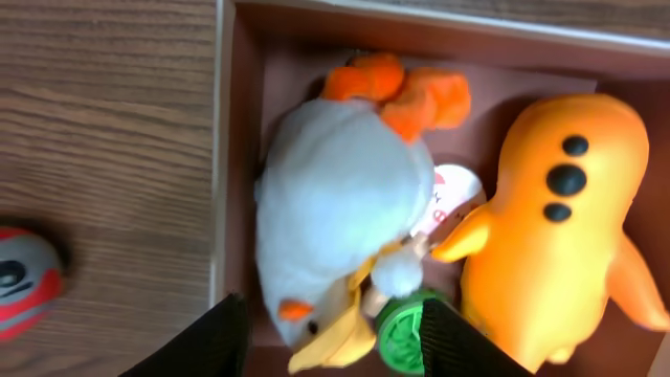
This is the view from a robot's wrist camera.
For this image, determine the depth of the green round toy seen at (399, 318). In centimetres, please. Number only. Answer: 19.7
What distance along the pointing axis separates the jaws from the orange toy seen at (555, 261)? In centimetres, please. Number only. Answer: 5.2
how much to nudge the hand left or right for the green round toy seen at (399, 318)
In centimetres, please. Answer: right 3.7
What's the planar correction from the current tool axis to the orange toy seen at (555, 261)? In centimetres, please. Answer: right 9.9, down 2.4
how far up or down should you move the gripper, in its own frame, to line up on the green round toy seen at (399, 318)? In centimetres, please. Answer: down 8.2
